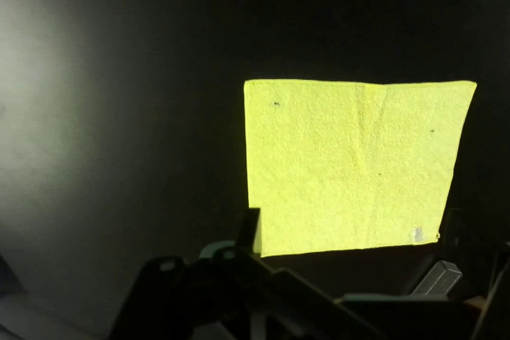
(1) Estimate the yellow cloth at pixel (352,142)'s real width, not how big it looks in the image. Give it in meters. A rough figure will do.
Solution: Something like 0.36 meters.
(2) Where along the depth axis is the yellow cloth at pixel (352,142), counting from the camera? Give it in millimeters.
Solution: 558 millimeters or so.
